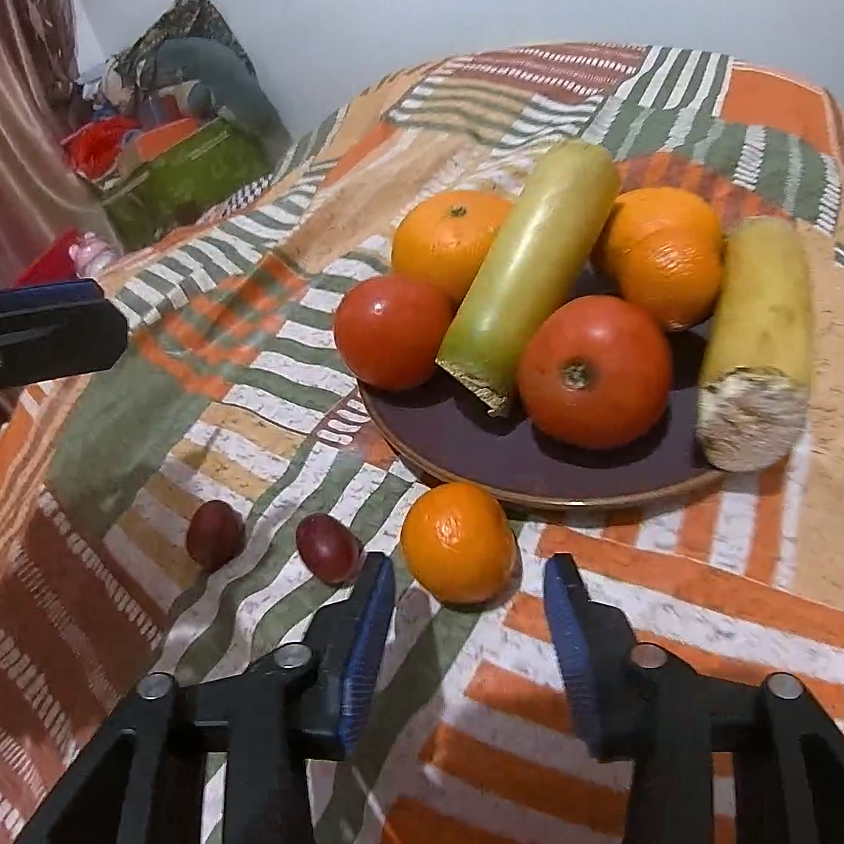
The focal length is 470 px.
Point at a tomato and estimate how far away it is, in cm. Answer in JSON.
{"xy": [594, 374], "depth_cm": 13.0}
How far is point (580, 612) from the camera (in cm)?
9.2
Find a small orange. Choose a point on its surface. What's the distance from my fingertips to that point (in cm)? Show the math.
Where the fingertips would meet: pixel (469, 584), depth ≈ 12.9 cm
Small orange: pixel (459, 548), depth ≈ 11.7 cm
Ahead = object depth − fingertip depth = 11.7 − 12.9 = -1.2 cm
Right of the fingertips ≈ -0.2 cm
Down from the fingertips ≈ -1.3 cm
Total distance = √(ahead² + right² + down²) = √((-1.2)² + (-0.2)² + (-1.3)²) = 1.8 cm
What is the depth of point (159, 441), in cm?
22.3
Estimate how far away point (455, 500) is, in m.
0.122
